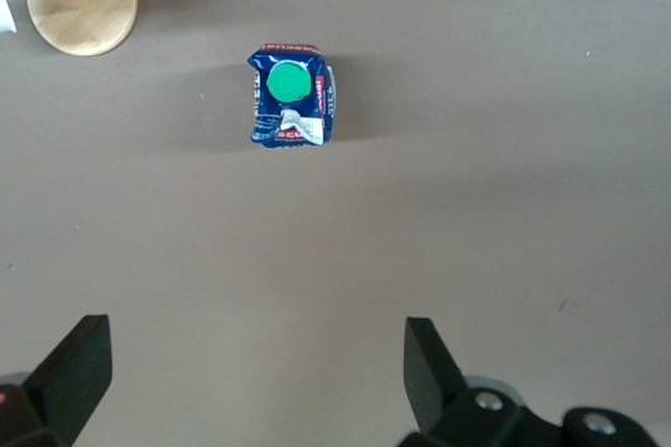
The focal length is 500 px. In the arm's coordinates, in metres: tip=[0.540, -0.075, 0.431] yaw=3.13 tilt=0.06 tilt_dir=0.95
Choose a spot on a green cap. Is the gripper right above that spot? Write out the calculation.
Green cap: at (289, 79)
Where the gripper would land: (292, 161)
Error right in the picture ≈ 0.005 m
Error up in the picture ≈ 0.093 m
Picture right, in the arm's axes = (cos(yaw), sin(yaw)) = (cos(3.13), sin(3.13)) = (-1.000, 0.012)
Picture up, in the arm's axes = (-sin(yaw), cos(yaw)) = (-0.012, -1.000)
Move = error right × picture right + error up × picture up = 0.005 × (-1.000, 0.012) + 0.093 × (-0.012, -1.000) = (-0.006, -0.093) m
Goal = tip + move = (0.540, -0.075) + (-0.006, -0.093) = (0.534, -0.168) m
Length of the move = √((-0.006)² + (-0.093)²) = 0.093 m
Lined up (within 0.02 m)? 0.093 ≥ 0.02, so no
